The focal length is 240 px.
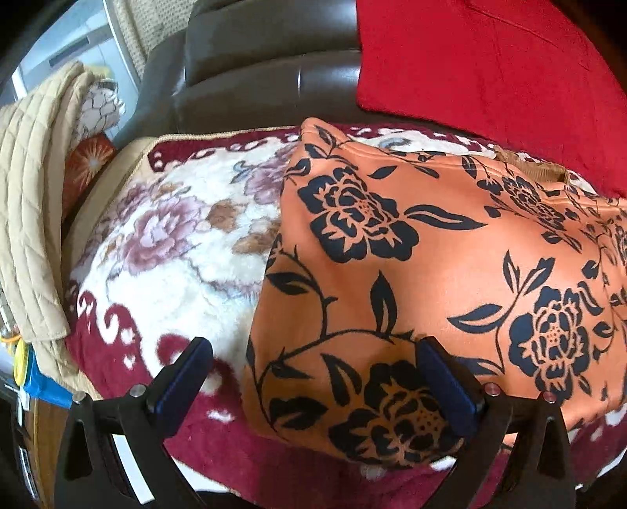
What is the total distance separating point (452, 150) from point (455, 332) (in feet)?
0.820

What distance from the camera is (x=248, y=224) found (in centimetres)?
22.1

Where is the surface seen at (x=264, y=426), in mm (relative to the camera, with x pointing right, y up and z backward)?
(-23, -76, -97)

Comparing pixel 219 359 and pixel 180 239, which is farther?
pixel 180 239

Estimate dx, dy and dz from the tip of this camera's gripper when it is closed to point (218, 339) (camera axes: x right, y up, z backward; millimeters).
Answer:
(-66, -15, -27)

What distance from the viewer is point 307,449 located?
0.371ft

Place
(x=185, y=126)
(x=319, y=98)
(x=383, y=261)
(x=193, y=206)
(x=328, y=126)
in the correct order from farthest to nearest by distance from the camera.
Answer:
(x=185, y=126) → (x=319, y=98) → (x=193, y=206) → (x=328, y=126) → (x=383, y=261)

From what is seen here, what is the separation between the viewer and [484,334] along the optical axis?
9.6 centimetres

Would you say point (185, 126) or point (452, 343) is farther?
point (185, 126)

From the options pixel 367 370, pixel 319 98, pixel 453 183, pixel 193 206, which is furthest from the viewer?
pixel 319 98

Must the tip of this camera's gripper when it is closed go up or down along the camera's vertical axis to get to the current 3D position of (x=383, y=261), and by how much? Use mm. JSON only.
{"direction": "up", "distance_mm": 39}

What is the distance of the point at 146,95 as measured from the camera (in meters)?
0.497

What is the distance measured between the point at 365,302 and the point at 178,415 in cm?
9.6

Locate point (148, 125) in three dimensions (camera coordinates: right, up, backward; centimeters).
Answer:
(-44.5, 39.1, -45.1)

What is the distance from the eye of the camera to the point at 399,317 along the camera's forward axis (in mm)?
110

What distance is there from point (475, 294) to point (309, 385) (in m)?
0.096

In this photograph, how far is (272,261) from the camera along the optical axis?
0.131m

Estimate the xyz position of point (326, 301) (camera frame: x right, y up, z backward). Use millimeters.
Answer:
(7, -15, -111)

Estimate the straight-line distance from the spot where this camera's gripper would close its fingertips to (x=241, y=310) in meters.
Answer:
0.062

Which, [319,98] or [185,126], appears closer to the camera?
[319,98]

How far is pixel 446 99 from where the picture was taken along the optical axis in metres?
0.284

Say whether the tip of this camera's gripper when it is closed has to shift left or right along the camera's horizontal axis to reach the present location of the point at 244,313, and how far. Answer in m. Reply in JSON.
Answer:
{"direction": "left", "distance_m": 0.048}

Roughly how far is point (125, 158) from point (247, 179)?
0.393 m

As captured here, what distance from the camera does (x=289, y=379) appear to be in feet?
0.322

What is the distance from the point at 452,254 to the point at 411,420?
3.43 inches

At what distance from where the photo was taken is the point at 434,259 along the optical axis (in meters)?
0.117

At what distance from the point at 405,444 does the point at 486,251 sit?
10.9 cm
